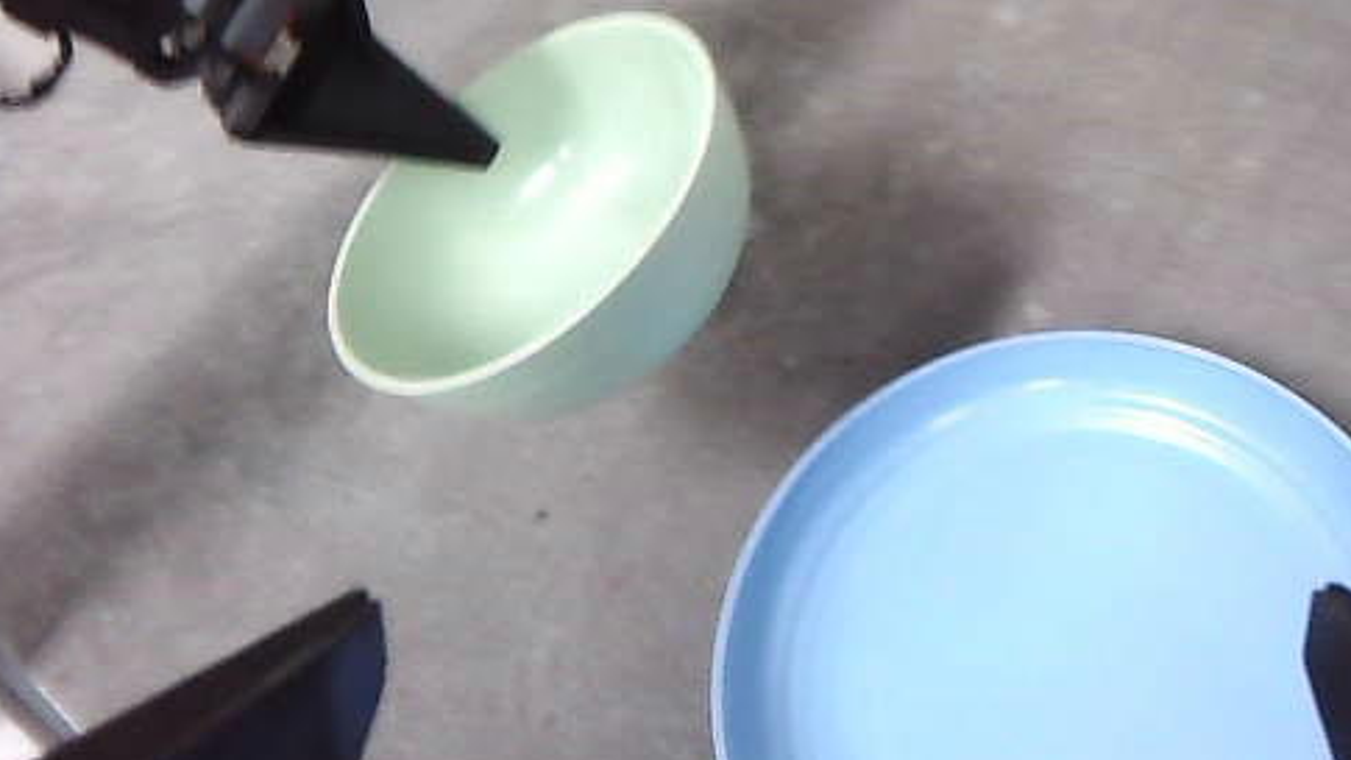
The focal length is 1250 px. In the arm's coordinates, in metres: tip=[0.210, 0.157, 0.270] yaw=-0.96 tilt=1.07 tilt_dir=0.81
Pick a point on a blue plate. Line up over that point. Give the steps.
Blue plate: pixel (1023, 755)
Going straight down, the gripper lands: below the picture
Offset right in the picture ≈ -0.032 m
Offset up in the picture ≈ 0.069 m
Picture right, in the arm's axes = (cos(yaw), sin(yaw)) = (cos(-0.96), sin(-0.96)) = (0.574, -0.819)
Picture up, in the arm's axes = (-sin(yaw), cos(yaw)) = (0.819, 0.574)
Move = offset right × picture right + offset up × picture up = -0.032 × (0.574, -0.819) + 0.069 × (0.819, 0.574) = (0.038, 0.066) m
New position = tip + move = (0.210, 0.157) + (0.038, 0.066) = (0.248, 0.223) m
Length of the move = √(0.038² + 0.066²) = 0.076 m
Lined up before the move (within 0.02 m)? 0.076 ≥ 0.02, so no
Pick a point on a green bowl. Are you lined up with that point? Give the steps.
Green bowl: pixel (522, 288)
Going straight down, the gripper lands: below the picture
Offset right in the picture ≈ -0.168 m
Offset up in the picture ≈ 0.209 m
Picture right, in the arm's axes = (cos(yaw), sin(yaw)) = (cos(-0.96), sin(-0.96)) = (0.574, -0.819)
Picture up, in the arm's axes = (-sin(yaw), cos(yaw)) = (0.819, 0.574)
Move = offset right × picture right + offset up × picture up = -0.168 × (0.574, -0.819) + 0.209 × (0.819, 0.574) = (0.075, 0.258) m
New position = tip + move = (0.210, 0.157) + (0.075, 0.258) = (0.285, 0.415) m
Length of the move = √(0.075² + 0.258²) = 0.269 m
Lined up (within 0.02 m)? 0.269 ≥ 0.02, so no
